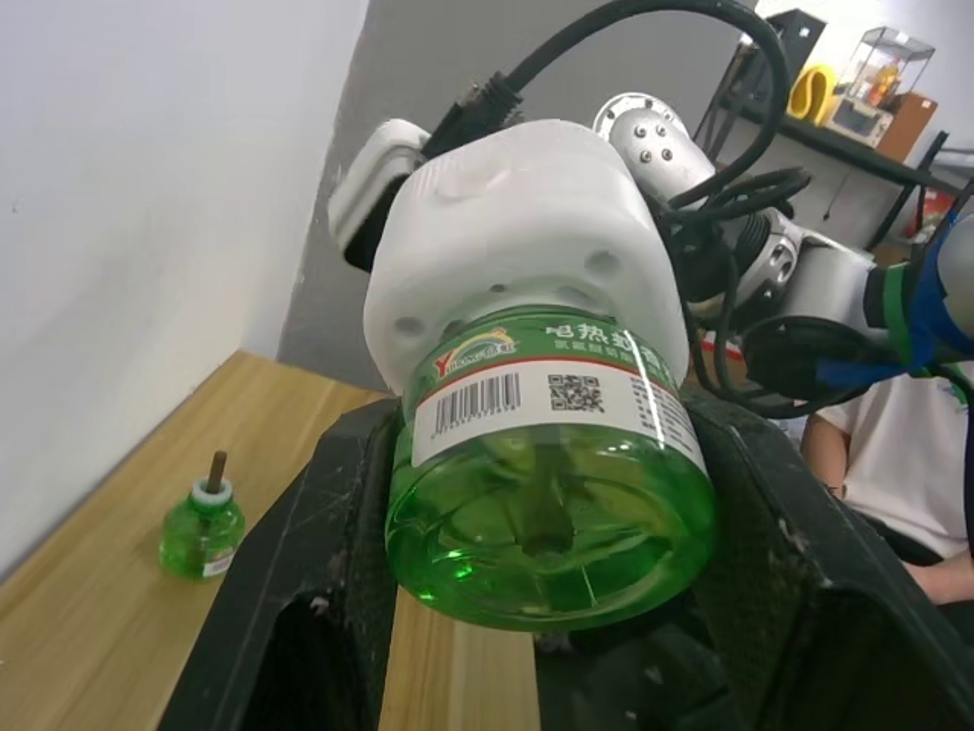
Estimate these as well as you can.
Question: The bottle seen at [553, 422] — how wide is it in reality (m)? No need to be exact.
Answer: ~0.04 m

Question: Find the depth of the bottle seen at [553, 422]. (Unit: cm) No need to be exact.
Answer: ~6 cm

